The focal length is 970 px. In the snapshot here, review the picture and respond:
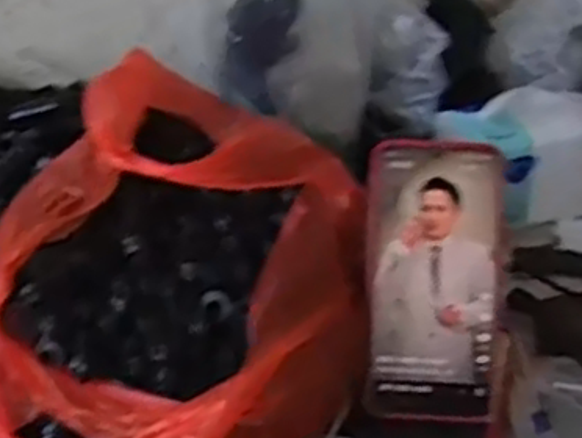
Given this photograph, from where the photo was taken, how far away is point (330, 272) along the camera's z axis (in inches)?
22.21

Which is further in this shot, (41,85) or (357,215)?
(41,85)

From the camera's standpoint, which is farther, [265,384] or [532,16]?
[532,16]

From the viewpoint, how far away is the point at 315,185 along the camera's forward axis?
589mm

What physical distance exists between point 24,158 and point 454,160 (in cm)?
29.9

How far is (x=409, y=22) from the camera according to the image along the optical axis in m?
0.801

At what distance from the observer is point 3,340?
0.543 meters

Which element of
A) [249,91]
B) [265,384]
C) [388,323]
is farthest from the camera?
[249,91]

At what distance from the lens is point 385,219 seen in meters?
0.582

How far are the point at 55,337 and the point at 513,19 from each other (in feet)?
1.772

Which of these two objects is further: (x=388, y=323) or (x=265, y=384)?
(x=388, y=323)

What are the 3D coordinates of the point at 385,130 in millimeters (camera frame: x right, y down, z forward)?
(86, -81, 886)

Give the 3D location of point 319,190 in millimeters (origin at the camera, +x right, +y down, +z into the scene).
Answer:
(17, -18, 588)

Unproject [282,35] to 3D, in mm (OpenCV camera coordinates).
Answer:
(-7, -144, 762)

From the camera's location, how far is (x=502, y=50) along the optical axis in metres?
0.847

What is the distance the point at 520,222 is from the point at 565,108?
0.102 m

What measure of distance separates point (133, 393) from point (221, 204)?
0.460 ft

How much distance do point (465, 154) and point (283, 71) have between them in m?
0.220

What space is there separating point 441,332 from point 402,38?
0.306 metres

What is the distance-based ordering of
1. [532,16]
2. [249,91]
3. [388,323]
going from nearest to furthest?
1. [388,323]
2. [249,91]
3. [532,16]

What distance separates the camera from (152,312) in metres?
0.574

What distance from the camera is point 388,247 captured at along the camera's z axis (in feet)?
1.899

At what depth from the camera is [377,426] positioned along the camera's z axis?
59.8cm
